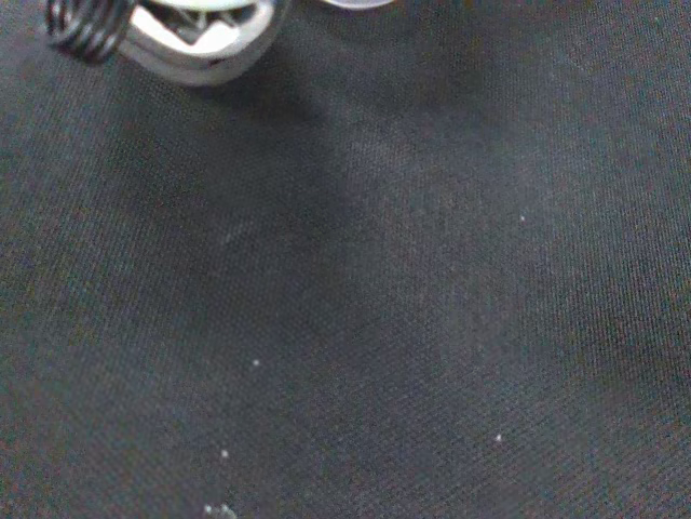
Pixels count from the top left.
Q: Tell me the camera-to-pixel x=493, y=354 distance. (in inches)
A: 4.0
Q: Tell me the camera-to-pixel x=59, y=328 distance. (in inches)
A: 3.7
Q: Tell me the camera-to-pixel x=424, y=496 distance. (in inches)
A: 3.6
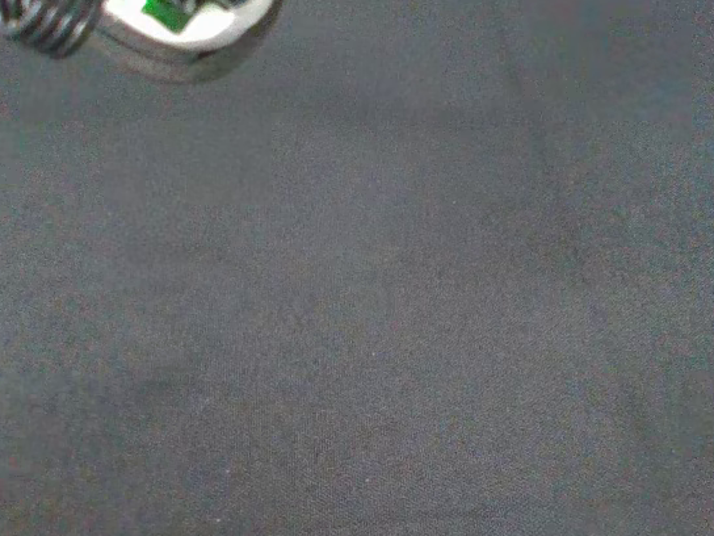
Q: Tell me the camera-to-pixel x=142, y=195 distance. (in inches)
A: 10.9
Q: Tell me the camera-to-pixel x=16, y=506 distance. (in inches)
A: 7.9
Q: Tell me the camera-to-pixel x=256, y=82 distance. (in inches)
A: 12.6
